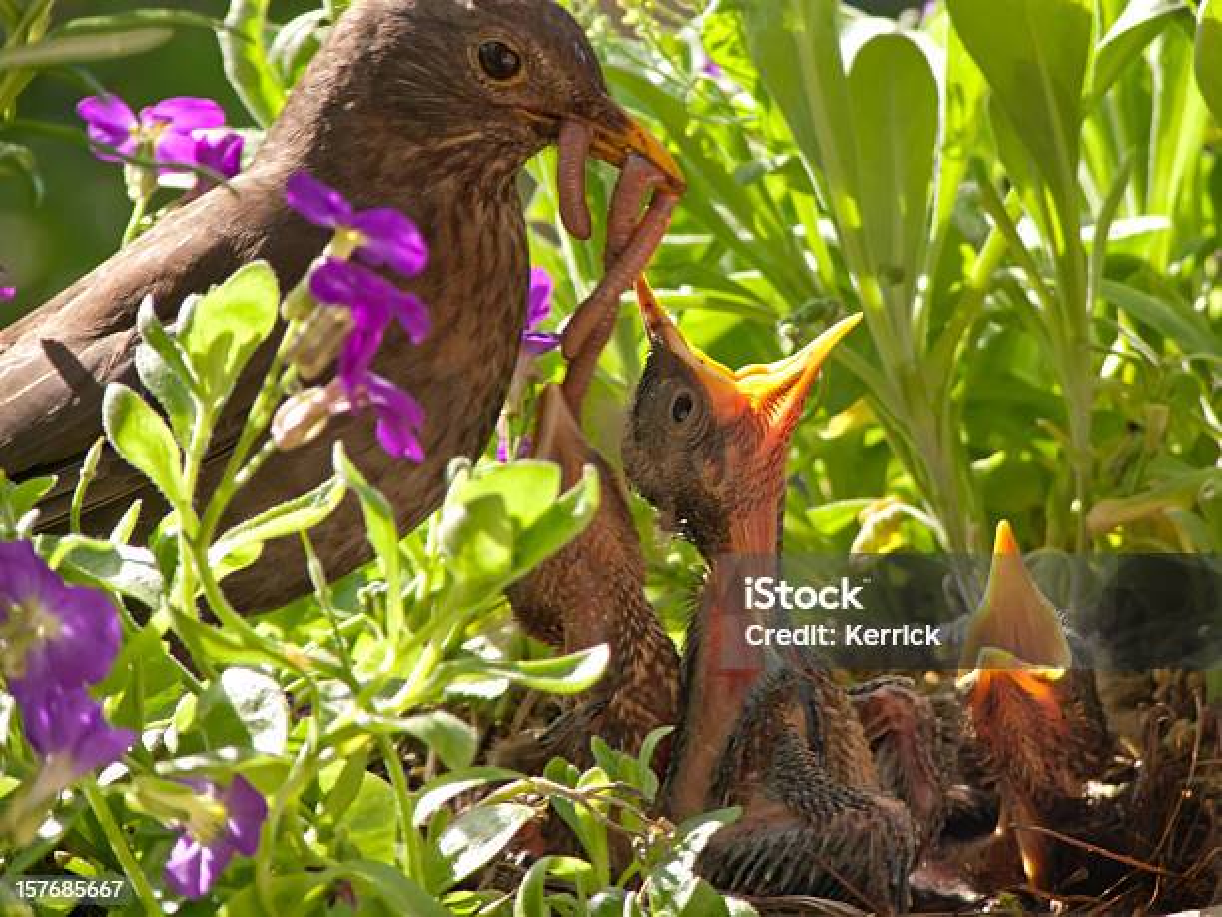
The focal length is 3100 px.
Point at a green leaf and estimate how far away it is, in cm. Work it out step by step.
Position in the image: (895, 156)
Opposite edges: (893, 32), (901, 312)
Size in the image = sqrt((901 - 893)^2 + (312 - 32)^2) = 280 px
Real size ≈ 4.8 cm
Depth = focal length * real size / size in the image = 3100 * 4.8 / 280 = 53.1 cm
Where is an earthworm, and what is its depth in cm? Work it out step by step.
Position in the image: (608, 298)
Opposite edges: (566, 398), (665, 190)
Size in the image = sqrt((665 - 566)^2 + (398 - 190)^2) = 230 px
Real size ≈ 3.6 cm
Depth = focal length * real size / size in the image = 3100 * 3.6 / 230 = 48.5 cm
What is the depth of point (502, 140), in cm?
48.8
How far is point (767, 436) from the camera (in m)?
0.47
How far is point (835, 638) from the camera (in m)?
0.49
